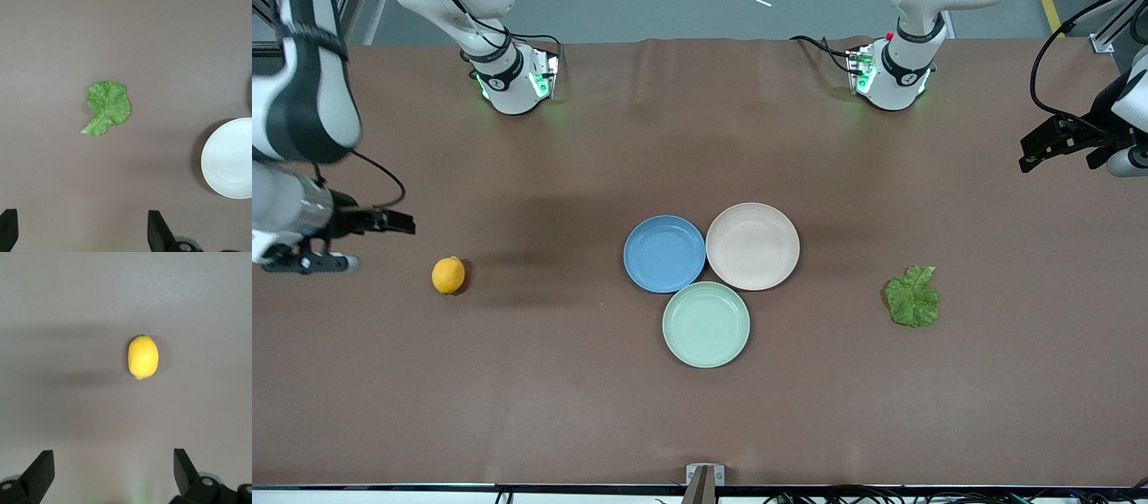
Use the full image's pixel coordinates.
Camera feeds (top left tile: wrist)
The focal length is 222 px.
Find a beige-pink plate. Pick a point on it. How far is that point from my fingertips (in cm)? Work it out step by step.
Where the fingertips would meet: pixel (82, 222), depth ~ 16.4 cm
Beige-pink plate: pixel (239, 158), depth ~ 60.0 cm
Forward = object depth - fingertip depth = 60.0 - 16.4 = 43.6 cm
Right of the fingertips ~ 40.1 cm
Down from the fingertips ~ -0.9 cm
Straight-line distance = sqrt(forward**2 + right**2 + down**2) = sqrt(43.6**2 + 40.1**2 + (-0.9)**2) = 59.2 cm
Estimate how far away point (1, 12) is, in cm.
57.8
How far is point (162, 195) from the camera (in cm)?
63.7
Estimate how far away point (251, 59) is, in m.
0.572
